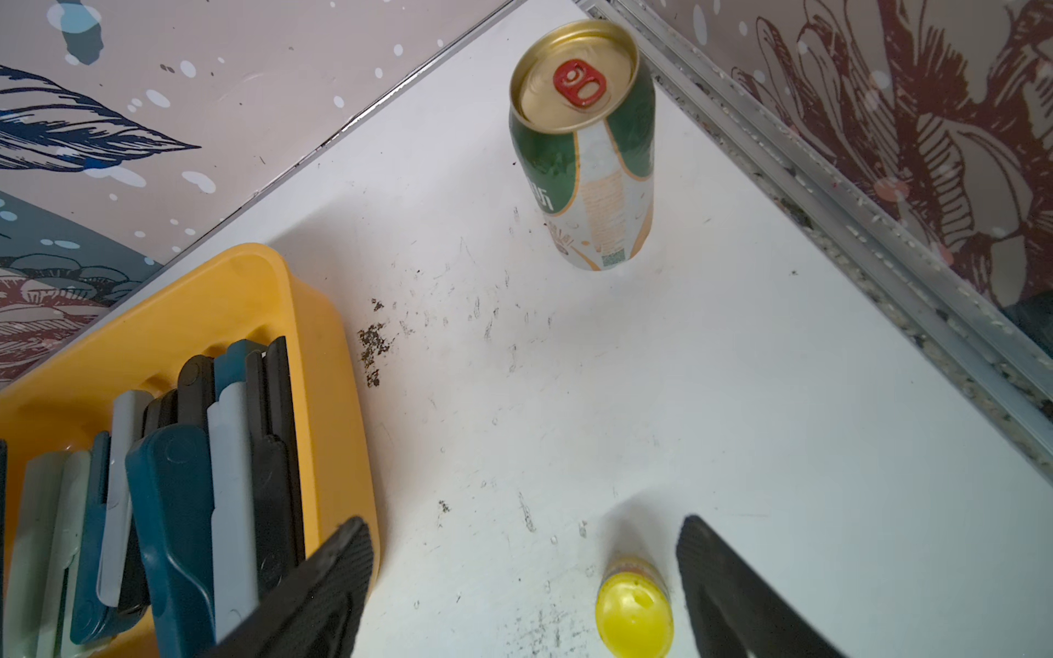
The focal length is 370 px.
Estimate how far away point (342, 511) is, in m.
0.200
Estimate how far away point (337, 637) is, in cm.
8.1
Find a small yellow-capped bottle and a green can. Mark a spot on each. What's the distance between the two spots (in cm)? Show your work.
Small yellow-capped bottle: at (633, 612), depth ≈ 16.1 cm
Green can: at (587, 148), depth ≈ 14.9 cm
Difference across the image ≈ 18.5 cm
Depth difference = 16.1 − 14.9 = 1.2 cm
Distance = √(difference across the image² + depth difference²) = √(18.5² + 1.2²) = 18.5 cm
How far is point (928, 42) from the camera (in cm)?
17.3
